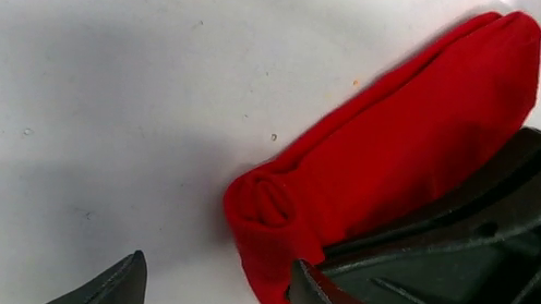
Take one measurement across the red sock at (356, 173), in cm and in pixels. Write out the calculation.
Real span: about 17.7 cm
Opposite edges: (246, 272), (531, 19)
Span in the image = sqrt((531 - 246)^2 + (272 - 19)^2) = 381 px
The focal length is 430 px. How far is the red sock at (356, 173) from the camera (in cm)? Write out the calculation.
Depth = focal length * real span / span in the image = 430 * 17.7 / 381 = 20.0 cm
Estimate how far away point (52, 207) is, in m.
0.14
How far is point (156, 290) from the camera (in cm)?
17.5
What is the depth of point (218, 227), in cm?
17.6
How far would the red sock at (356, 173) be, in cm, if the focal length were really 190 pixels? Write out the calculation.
Depth = focal length * real span / span in the image = 190 * 17.7 / 381 = 8.8 cm
